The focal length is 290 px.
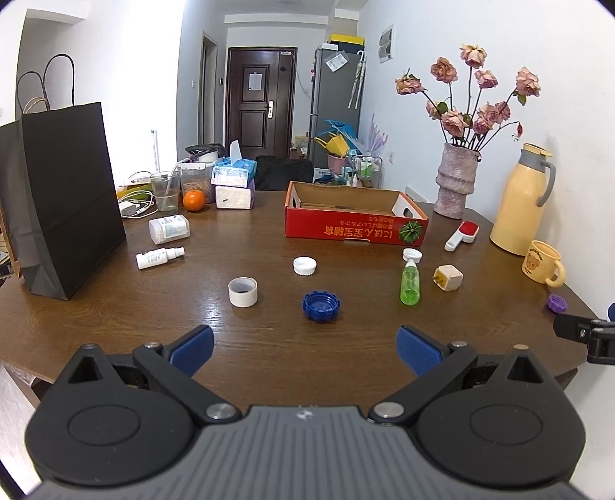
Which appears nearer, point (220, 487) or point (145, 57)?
point (220, 487)

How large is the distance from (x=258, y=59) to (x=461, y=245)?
4797mm

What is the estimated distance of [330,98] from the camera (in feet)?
9.601

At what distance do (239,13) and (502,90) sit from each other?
14.708 ft

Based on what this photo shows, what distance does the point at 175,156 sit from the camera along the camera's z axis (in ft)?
8.727

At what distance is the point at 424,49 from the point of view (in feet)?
4.501

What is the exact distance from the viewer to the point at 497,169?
91.5cm

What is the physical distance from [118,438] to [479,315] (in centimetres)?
51.9

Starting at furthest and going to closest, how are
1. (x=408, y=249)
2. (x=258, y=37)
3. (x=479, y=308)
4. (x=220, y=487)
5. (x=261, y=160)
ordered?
(x=258, y=37), (x=261, y=160), (x=408, y=249), (x=479, y=308), (x=220, y=487)

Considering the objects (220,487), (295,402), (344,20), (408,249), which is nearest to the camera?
(220,487)

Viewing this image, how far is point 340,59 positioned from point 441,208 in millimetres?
2732

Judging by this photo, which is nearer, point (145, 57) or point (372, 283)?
point (372, 283)

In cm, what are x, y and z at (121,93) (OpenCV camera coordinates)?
(-196.5, -172.7, 221.3)

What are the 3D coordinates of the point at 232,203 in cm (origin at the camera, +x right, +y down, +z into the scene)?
(-20.3, -14.6, 76.2)

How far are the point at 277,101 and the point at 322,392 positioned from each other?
195.13 inches

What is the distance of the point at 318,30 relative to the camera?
3.709m

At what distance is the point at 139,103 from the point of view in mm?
2311

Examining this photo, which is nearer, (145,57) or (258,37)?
(145,57)

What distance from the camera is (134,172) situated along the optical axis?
2669mm

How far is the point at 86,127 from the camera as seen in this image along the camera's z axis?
39.1 cm

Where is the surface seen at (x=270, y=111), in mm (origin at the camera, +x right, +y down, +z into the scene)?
(-617, -2470, 4449)

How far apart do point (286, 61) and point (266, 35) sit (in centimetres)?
60.8

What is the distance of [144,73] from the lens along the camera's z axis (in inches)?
84.93
